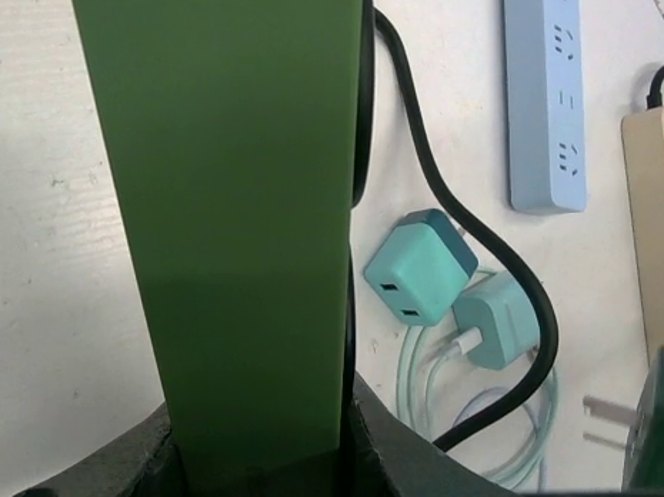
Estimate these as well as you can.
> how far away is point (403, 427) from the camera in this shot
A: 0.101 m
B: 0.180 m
A
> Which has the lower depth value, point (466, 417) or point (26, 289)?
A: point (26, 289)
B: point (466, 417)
A
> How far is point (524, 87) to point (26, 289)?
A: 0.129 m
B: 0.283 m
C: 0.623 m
B
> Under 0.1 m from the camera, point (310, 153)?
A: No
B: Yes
B
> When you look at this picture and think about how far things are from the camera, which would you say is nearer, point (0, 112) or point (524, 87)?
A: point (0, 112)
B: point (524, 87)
A
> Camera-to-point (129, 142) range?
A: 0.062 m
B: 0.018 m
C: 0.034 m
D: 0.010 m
A
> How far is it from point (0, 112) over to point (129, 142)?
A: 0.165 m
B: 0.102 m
A
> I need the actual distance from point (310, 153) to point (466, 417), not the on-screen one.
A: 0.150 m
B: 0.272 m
B
